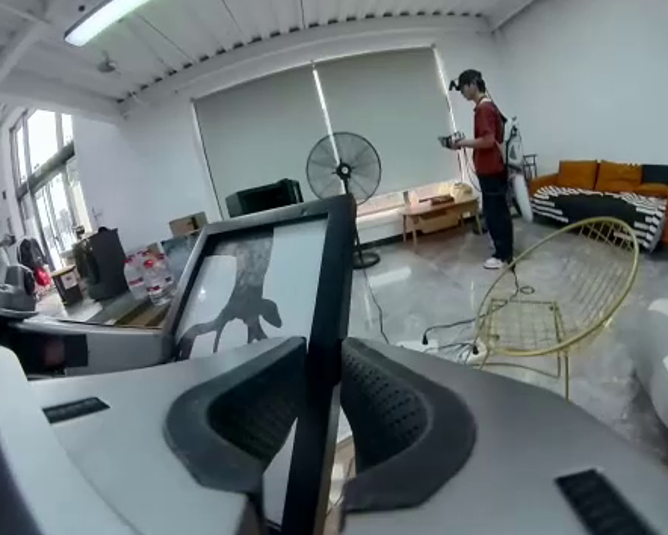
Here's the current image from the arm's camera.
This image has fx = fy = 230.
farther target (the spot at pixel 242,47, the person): The spot at pixel 242,47
